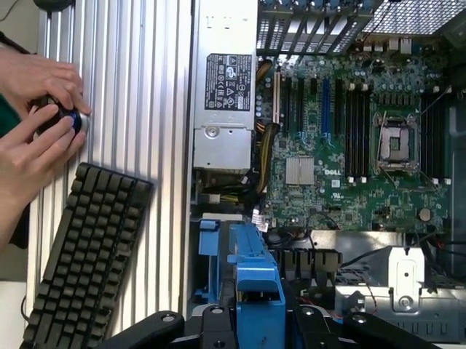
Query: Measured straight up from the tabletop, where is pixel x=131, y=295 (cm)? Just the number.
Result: 0.0
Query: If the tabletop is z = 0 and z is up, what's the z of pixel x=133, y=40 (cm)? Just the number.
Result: 0.0
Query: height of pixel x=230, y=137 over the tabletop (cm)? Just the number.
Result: 15.8
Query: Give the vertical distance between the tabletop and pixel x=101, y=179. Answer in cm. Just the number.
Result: 3.5
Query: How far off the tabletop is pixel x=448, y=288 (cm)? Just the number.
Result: 7.4
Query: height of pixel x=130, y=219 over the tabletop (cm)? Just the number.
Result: 3.5
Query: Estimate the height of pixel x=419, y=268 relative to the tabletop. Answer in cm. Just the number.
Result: 8.0
